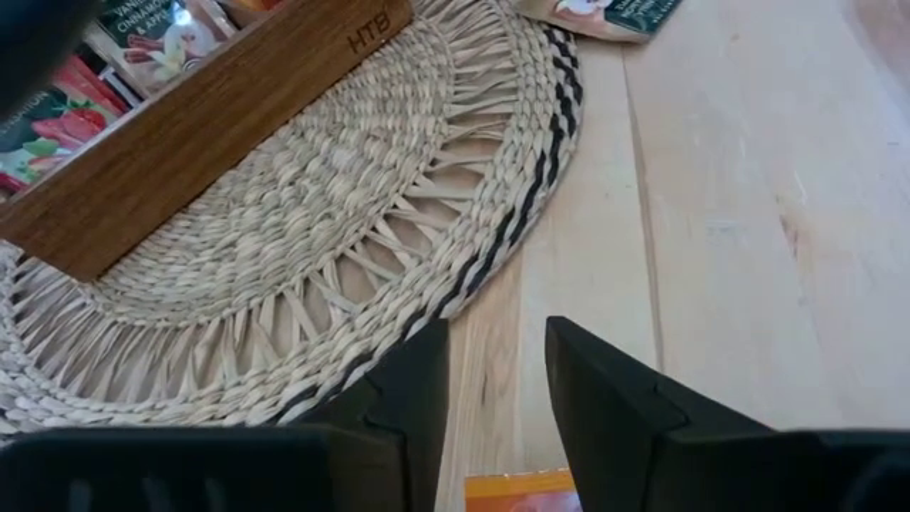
TCP lateral offset to the red strawberry tea sachet at (x=71, y=111): left: 8.3 inches
jaw alignment to the wooden three-compartment tray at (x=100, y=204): left: 7.2 inches, up: 0.2 inches
the red strawberry tea sachet at (x=71, y=111) vert. offset from the gripper axis, wrist cam: up: 1.9 inches
the red strawberry tea sachet at (x=71, y=111) along-axis offset from the fingertips: 6.0 inches
